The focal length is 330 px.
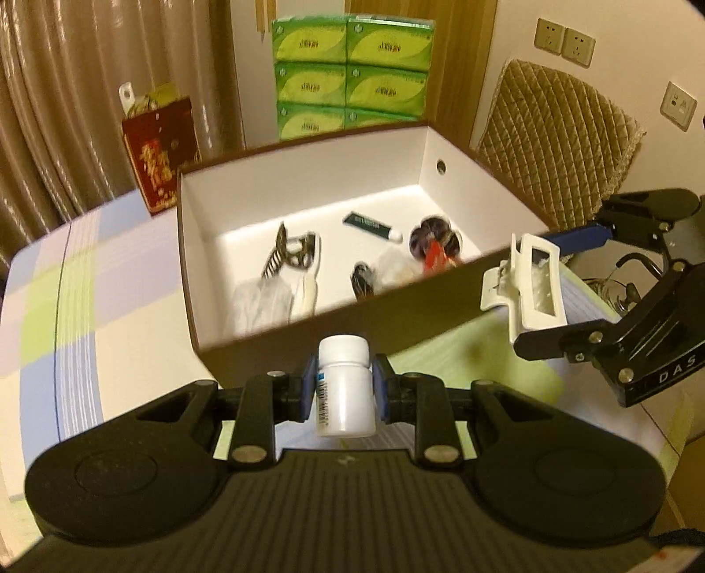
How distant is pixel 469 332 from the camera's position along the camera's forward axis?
0.370 m

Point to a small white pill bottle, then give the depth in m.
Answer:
(344, 392), 0.120 m

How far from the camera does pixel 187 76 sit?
111.1 centimetres

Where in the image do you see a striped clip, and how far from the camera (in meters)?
(290, 251), 0.423 meters

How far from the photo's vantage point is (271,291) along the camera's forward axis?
383 millimetres

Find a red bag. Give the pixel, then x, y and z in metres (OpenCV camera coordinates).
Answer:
(161, 149), at (-0.285, -0.205, 0.420)

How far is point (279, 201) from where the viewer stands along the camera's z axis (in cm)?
45.0

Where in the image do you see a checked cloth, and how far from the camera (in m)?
(88, 286), 0.392 m

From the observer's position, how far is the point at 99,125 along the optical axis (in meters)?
1.007

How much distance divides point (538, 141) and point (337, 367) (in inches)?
37.49

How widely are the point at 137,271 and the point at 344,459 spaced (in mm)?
474

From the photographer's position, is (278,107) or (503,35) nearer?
(278,107)

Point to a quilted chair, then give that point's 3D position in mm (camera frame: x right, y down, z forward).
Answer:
(555, 145), at (584, -381, 719)

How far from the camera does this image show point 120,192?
1.281 meters

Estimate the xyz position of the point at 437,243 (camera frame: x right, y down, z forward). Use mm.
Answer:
(112, -47, 390)

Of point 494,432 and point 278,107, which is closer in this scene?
point 494,432

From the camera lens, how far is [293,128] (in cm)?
63.9

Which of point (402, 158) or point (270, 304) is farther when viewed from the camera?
point (402, 158)

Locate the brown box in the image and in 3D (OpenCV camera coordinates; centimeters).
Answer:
(308, 325), at (-2.7, 3.1, 23.2)

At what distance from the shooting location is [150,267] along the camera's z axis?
42.0 cm

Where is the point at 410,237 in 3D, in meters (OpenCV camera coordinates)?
(0.088, -0.061, 0.436)

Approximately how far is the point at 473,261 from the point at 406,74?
417mm

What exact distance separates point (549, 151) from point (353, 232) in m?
0.700
